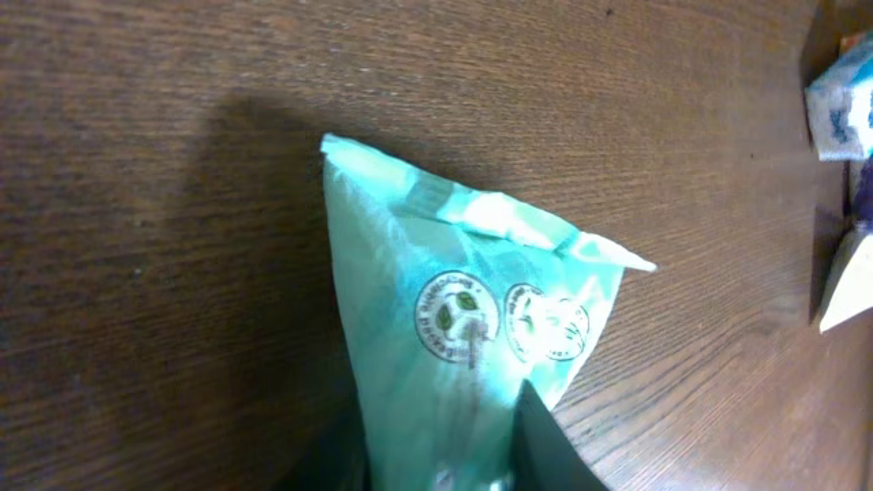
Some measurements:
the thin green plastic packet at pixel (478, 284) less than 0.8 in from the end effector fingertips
No
